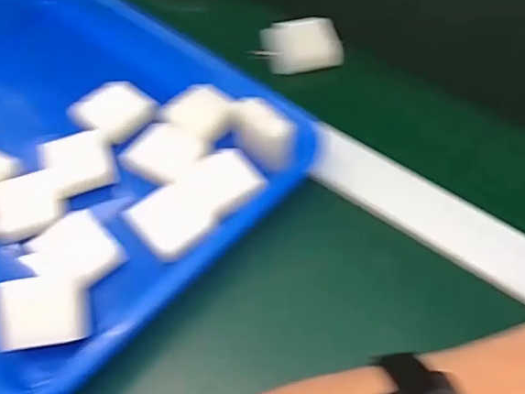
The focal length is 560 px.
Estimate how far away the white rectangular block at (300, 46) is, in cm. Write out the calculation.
Edge pixels: (259, 53), (341, 40)
Actual size ≈ 6.7 cm
Size in the image = √((341 - 259)² + (53 - 40)²) = 83 px
Distance from the camera = focal length × actual size / size in the image = 560 × 6.7 / 83 = 45.2 cm
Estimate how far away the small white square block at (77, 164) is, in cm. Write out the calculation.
Edge pixels: (44, 175), (111, 152)
Actual size ≈ 4.7 cm
Size in the image = √((111 - 44)² + (175 - 152)²) = 71 px
Distance from the camera = focal length × actual size / size in the image = 560 × 4.7 / 71 = 37.1 cm
